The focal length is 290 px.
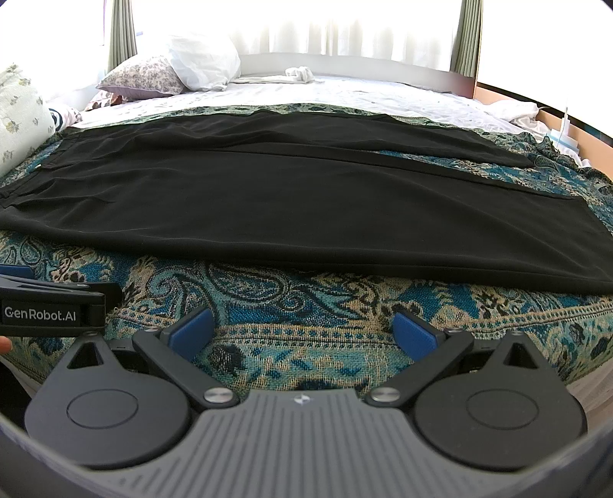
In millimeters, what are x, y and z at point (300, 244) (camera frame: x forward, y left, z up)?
(197, 4, 1)

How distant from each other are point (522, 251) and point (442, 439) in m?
0.233

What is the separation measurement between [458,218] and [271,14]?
1.712 metres

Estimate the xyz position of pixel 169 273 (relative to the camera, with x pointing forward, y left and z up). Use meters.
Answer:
(0.173, 0.090, -0.018)

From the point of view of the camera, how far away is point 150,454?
0.036m

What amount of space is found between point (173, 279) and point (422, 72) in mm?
1849

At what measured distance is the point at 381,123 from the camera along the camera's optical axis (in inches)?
20.22

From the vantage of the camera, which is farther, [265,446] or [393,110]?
[393,110]

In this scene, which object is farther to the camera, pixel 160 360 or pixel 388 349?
pixel 388 349

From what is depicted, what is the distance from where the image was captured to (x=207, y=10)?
1220 mm

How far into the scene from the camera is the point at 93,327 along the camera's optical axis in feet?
0.288

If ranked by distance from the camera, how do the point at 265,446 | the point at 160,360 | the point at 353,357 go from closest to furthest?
the point at 265,446
the point at 160,360
the point at 353,357

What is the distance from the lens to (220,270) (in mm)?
178

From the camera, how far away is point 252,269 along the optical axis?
180 millimetres

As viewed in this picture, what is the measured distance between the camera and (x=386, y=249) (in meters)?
0.197

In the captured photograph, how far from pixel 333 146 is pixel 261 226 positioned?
0.211 m

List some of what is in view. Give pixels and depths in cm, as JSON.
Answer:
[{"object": "floral pillow", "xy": [142, 76], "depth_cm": 90.1}, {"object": "white pillow", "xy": [203, 61], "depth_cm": 92.9}]

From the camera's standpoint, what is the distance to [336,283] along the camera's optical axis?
0.562ft
